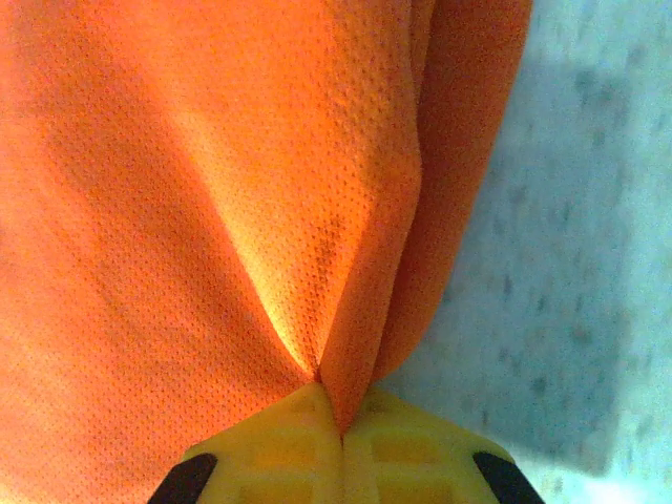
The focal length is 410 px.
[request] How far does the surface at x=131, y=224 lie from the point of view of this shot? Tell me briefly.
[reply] The surface at x=131, y=224 sits 10.4 centimeters from the camera.
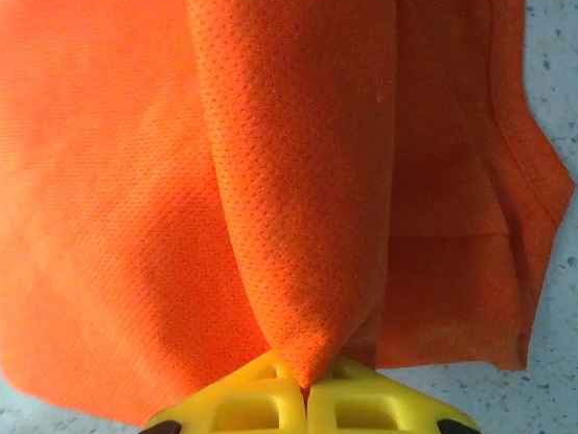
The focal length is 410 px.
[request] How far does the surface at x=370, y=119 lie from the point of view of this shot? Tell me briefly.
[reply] The surface at x=370, y=119 sits 8.3 centimeters from the camera.
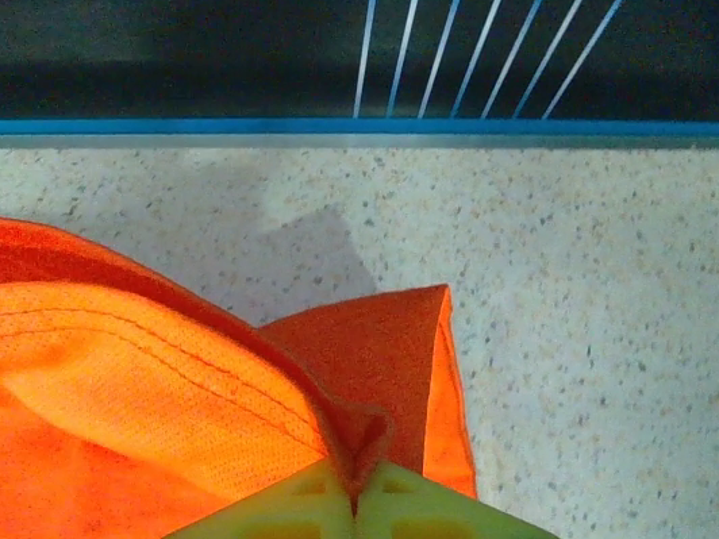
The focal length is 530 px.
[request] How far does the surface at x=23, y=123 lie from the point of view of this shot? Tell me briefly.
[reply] The surface at x=23, y=123 sits 27.4 centimeters from the camera.
